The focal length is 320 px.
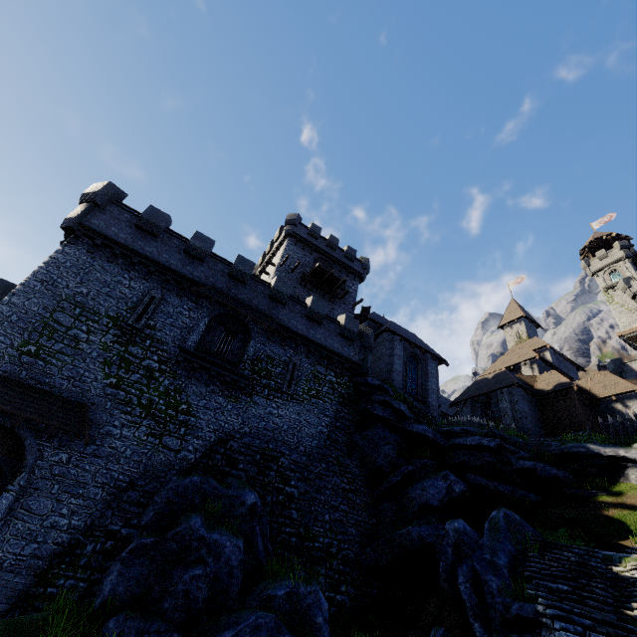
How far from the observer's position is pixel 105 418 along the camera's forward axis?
1441 cm

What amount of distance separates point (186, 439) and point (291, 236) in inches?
974

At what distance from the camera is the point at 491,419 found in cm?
2866

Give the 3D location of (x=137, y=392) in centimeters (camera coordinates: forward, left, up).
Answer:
(1555, 882, -362)

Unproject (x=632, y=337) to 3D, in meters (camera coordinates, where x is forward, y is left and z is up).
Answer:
(46.97, -46.31, -2.86)

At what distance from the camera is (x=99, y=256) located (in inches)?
694

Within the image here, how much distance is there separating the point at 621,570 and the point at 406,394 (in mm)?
14401

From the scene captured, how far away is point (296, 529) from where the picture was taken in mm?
15680

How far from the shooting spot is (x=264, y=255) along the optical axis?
1622 inches

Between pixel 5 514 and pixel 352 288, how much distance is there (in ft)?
102

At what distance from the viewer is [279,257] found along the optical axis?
33281mm

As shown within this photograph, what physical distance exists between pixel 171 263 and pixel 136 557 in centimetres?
1456

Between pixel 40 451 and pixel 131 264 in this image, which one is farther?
pixel 131 264

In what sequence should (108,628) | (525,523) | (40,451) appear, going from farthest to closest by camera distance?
1. (525,523)
2. (40,451)
3. (108,628)

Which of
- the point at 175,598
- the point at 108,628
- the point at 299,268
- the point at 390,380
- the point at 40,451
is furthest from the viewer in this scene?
the point at 299,268

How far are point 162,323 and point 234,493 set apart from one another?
9728 mm

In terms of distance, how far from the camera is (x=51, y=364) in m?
14.3

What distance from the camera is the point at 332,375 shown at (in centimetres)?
2223

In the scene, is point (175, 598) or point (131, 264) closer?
point (175, 598)

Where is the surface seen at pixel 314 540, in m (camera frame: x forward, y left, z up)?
(15.84, 0.22, -11.07)

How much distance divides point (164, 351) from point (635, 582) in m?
20.7

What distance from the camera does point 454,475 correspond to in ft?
60.8
